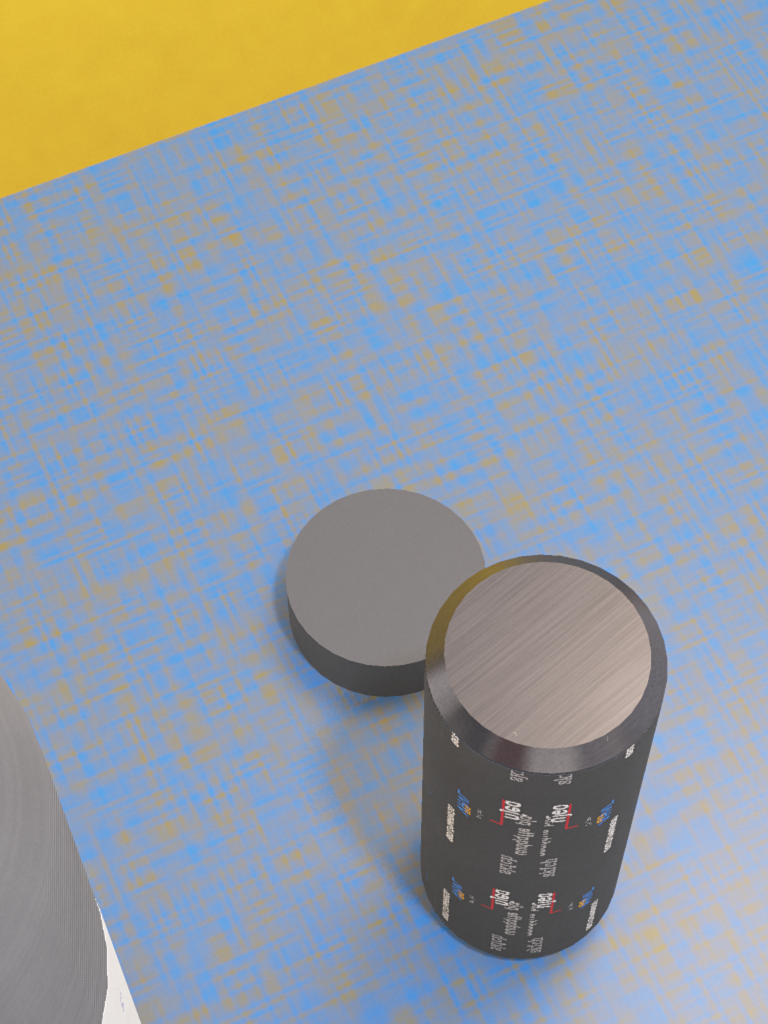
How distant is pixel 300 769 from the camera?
60.3 cm

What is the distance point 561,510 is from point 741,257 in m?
0.110

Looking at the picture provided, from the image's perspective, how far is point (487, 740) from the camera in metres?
0.463

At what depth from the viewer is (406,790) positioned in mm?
599

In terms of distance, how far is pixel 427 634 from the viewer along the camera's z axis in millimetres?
600

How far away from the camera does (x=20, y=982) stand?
34.7 cm

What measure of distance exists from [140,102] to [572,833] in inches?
17.44

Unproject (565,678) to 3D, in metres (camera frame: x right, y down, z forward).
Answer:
(0.039, 0.036, 0.468)

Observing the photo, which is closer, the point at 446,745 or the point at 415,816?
the point at 446,745

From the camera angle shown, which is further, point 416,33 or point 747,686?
point 416,33

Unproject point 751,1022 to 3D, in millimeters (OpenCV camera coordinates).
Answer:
(96, 133, 567)

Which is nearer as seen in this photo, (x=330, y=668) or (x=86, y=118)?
(x=330, y=668)

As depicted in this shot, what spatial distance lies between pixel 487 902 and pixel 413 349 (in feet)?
0.652

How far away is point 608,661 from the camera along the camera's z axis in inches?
18.51

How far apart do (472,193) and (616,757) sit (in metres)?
0.284

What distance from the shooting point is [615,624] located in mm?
475

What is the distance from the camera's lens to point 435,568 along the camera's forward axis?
0.610 metres

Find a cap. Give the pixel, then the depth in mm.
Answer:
(376, 586), 608 mm
